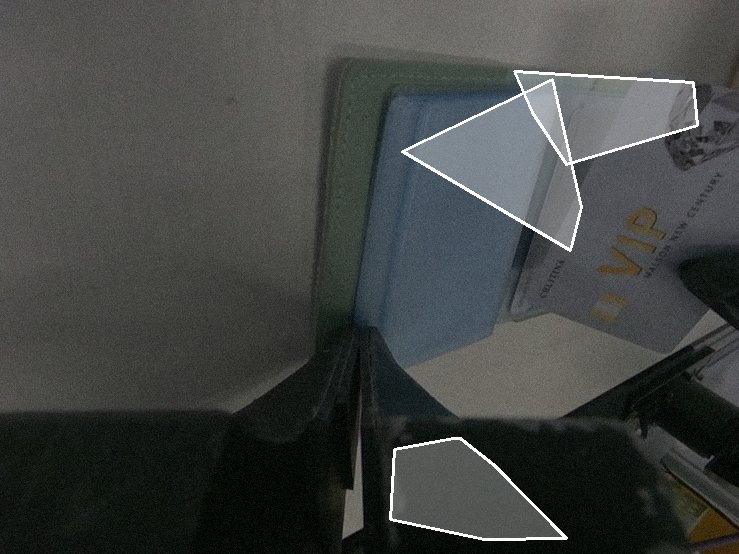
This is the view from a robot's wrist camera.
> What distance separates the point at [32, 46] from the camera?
approx. 7.7 cm
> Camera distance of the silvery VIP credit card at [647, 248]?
approx. 14.5 cm
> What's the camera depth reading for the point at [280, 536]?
approx. 5.4 cm
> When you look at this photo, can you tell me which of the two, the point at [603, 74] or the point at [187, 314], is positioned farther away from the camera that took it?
the point at [603, 74]
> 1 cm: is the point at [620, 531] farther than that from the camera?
yes
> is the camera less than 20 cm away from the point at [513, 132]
yes
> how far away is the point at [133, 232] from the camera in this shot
approx. 10.1 cm
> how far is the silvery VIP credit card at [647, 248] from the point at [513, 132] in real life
approx. 6.0 cm
